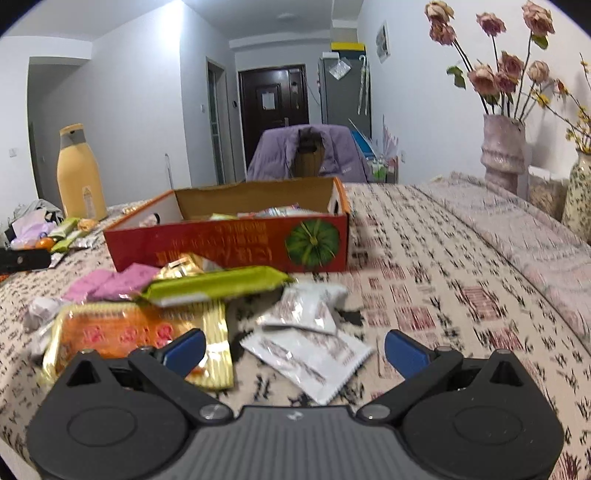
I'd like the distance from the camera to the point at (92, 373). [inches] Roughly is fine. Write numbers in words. three inches
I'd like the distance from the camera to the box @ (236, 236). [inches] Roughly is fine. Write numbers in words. twelve inches
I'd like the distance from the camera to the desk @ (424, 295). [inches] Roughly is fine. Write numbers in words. ten inches
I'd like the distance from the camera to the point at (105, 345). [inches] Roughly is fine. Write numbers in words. seven inches
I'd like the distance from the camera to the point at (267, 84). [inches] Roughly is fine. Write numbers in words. one hundred fifty-seven inches
